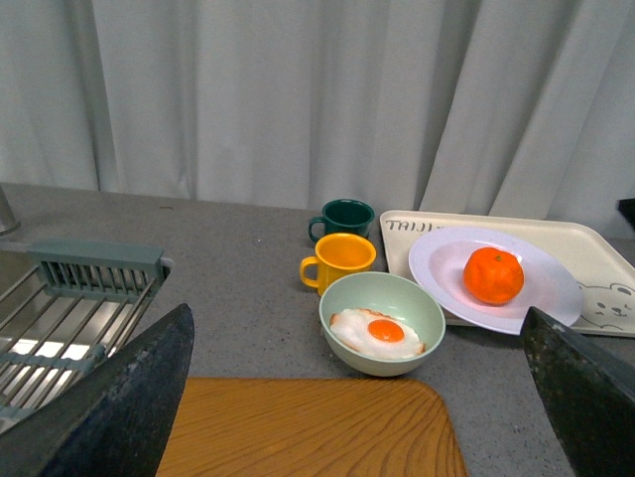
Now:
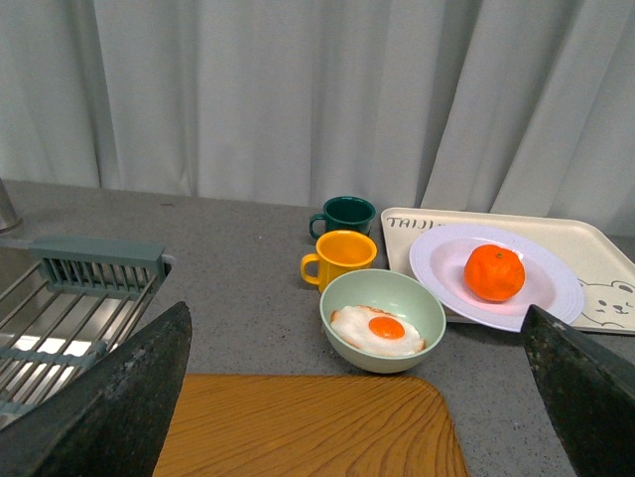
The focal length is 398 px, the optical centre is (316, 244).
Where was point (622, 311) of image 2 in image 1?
[621, 313]
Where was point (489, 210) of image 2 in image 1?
[488, 212]
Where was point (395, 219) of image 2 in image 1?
[394, 221]
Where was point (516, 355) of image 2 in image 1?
[515, 357]
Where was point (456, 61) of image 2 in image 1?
[455, 64]
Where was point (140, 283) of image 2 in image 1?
[139, 286]
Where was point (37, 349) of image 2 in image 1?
[35, 353]
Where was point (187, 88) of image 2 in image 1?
[185, 91]
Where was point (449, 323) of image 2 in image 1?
[449, 326]
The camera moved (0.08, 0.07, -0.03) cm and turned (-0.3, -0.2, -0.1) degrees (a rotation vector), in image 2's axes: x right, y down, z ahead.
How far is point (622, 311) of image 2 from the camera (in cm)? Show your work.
Same point in image 1: (621, 313)
Lens distortion: small
Corrected for the turn = (621, 313) rotated by (0.3, 0.2, 0.1) degrees = (623, 312)
Shift in x = 623 - 622 = 1 px, too small to triangulate
Estimated depth ~ 52.4 cm
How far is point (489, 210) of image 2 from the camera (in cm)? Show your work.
Same point in image 1: (488, 212)
Lens distortion: small
Corrected for the turn = (488, 212) rotated by (0.3, 0.2, 0.1) degrees = (490, 210)
Shift in x = 490 - 489 = 1 px, too small to triangulate
Estimated depth ~ 70.7 cm
